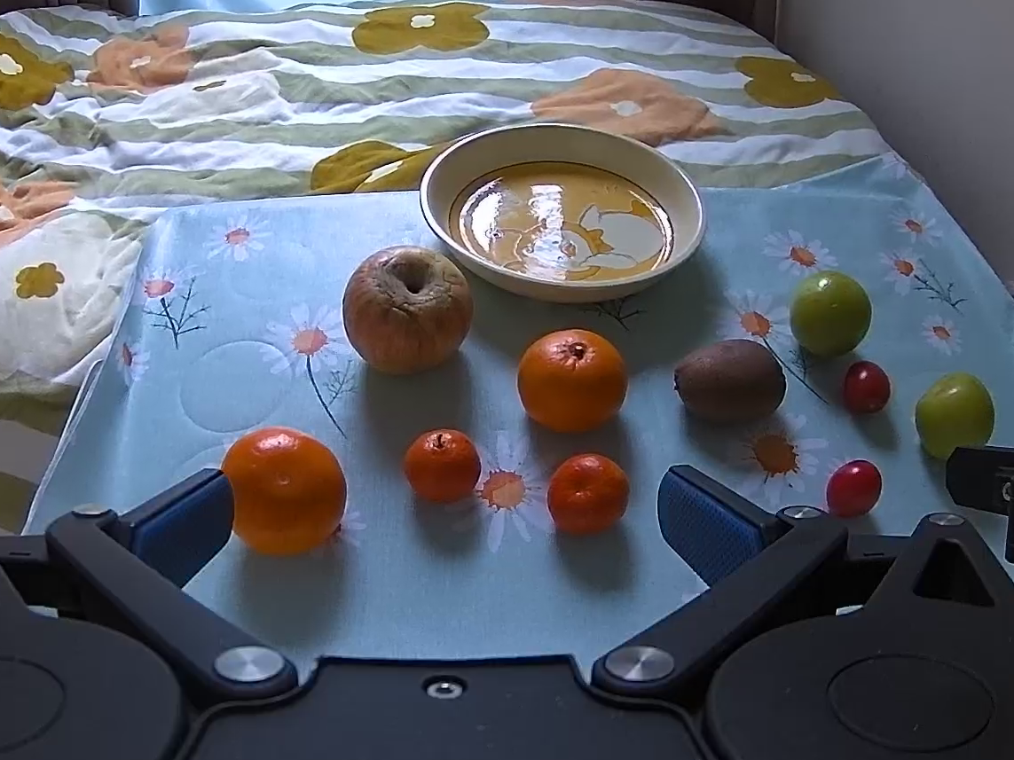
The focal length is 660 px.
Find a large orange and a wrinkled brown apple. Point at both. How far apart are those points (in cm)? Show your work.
Large orange: at (289, 487), depth ≈ 28.0 cm
Wrinkled brown apple: at (408, 307), depth ≈ 34.2 cm
Difference in the image plane ≈ 9.4 cm
Depth difference = 34.2 - 28.0 = 6.2 cm
Total distance = sqrt(difference in the image plane^2 + depth difference^2) = sqrt(9.4^2 + 6.2^2) = 11.3 cm
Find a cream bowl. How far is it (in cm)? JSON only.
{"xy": [491, 151], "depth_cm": 51.1}
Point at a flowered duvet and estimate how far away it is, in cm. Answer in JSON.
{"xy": [3, 159], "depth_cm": 93.3}
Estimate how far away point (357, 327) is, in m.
0.35
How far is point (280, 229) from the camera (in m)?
0.49
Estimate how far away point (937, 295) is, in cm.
41.5
